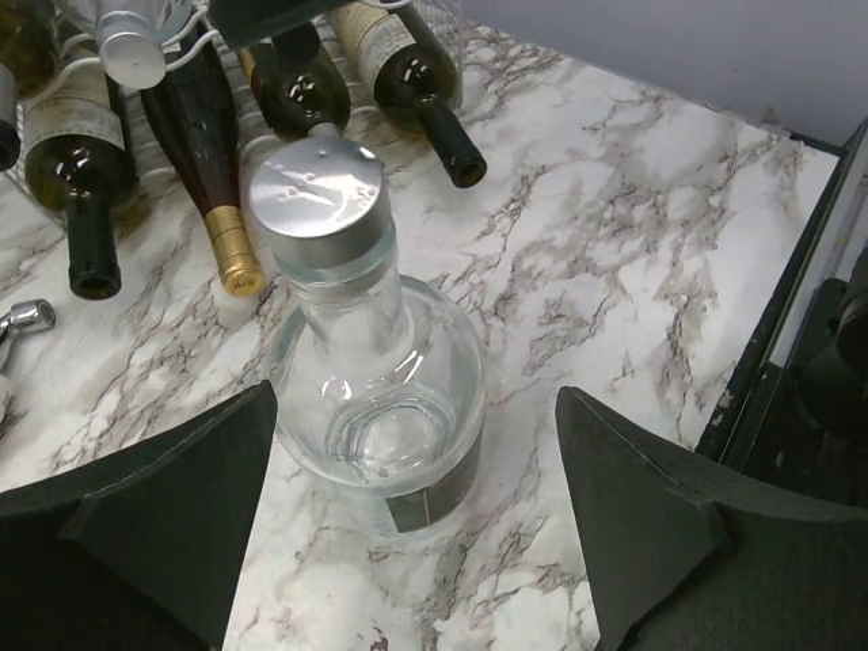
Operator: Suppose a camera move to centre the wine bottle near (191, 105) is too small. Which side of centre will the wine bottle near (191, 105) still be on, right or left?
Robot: left
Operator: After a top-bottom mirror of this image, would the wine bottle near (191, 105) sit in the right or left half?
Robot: left
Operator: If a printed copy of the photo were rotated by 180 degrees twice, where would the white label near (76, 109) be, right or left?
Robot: left
